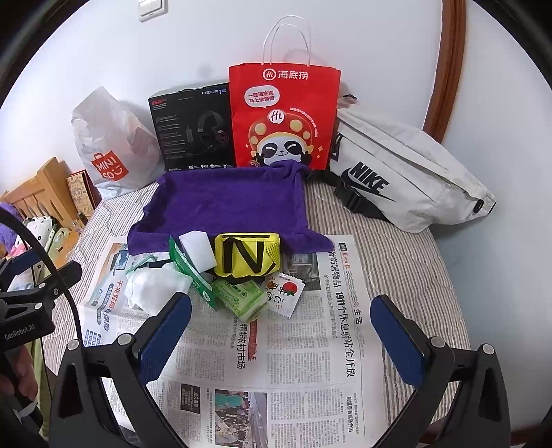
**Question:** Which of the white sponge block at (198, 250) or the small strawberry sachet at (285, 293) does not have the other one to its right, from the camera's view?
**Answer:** The small strawberry sachet.

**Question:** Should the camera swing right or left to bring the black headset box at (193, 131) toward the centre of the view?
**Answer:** Left.

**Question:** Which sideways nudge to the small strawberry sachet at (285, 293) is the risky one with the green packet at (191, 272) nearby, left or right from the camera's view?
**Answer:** Left.

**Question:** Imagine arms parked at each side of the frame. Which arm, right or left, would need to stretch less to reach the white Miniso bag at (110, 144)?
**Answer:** Left.

